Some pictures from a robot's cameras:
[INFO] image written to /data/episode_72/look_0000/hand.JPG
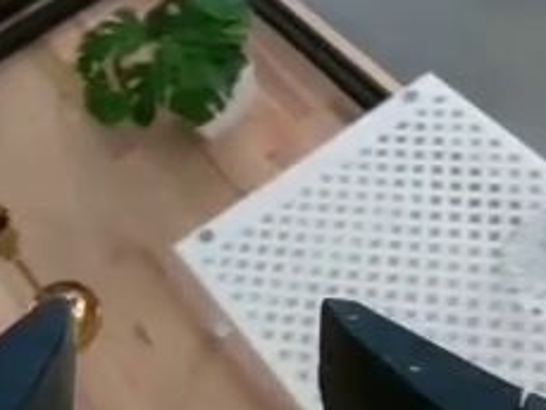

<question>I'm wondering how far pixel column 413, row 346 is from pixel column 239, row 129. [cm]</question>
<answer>About 63.5 cm apart.</answer>
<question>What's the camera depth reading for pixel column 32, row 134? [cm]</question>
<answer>Approximately 74.4 cm.</answer>
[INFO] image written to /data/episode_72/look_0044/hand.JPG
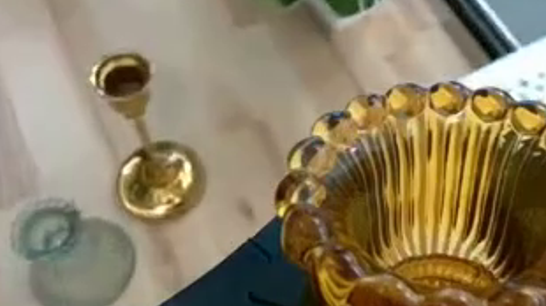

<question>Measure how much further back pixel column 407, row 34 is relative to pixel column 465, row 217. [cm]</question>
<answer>45.9 cm behind.</answer>
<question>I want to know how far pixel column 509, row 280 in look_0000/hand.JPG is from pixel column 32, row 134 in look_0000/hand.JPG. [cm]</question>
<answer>Around 47.4 cm.</answer>
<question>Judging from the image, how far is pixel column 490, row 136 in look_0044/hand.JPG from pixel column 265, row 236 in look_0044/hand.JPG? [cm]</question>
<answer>roughly 3.6 cm</answer>
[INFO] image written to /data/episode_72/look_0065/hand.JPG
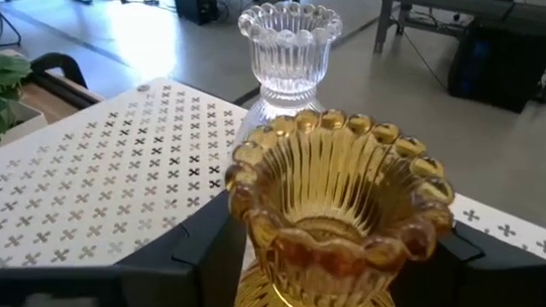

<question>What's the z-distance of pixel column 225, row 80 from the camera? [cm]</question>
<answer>Somewhere near 234.9 cm.</answer>
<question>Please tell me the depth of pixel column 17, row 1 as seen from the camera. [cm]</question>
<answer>About 373.5 cm from the camera.</answer>
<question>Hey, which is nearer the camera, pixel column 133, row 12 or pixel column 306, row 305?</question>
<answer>Pixel column 306, row 305 sits closer.</answer>
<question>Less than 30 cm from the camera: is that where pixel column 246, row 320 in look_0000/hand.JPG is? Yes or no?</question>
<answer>No</answer>
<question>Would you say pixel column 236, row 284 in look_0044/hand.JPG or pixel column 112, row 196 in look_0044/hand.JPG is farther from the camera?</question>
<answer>I think pixel column 112, row 196 in look_0044/hand.JPG.</answer>
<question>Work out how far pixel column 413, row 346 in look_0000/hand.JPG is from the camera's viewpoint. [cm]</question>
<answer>9.3 cm or so.</answer>
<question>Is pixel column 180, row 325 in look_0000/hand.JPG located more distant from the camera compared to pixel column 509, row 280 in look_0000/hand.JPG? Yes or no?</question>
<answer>Yes</answer>
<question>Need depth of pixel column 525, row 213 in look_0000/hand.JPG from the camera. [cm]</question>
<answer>It's about 49.3 cm away.</answer>
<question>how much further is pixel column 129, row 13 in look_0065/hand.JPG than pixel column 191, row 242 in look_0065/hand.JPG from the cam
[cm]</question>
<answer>Around 340.2 cm deeper.</answer>
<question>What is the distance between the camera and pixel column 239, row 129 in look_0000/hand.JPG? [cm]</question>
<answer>It's roughly 72.0 cm from the lens.</answer>
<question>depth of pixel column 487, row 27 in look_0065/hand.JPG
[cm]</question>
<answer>About 187.6 cm from the camera.</answer>
